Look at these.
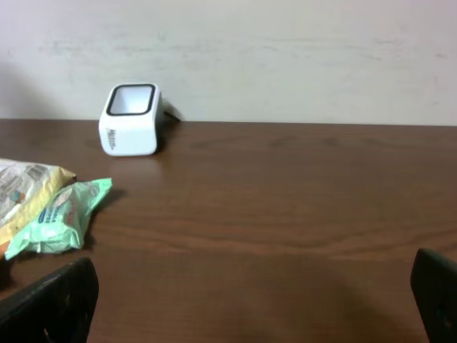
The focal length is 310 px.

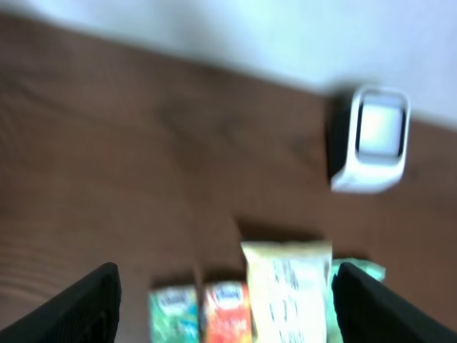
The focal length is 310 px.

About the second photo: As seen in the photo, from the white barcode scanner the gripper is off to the left.
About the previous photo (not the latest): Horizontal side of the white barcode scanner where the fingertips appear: right
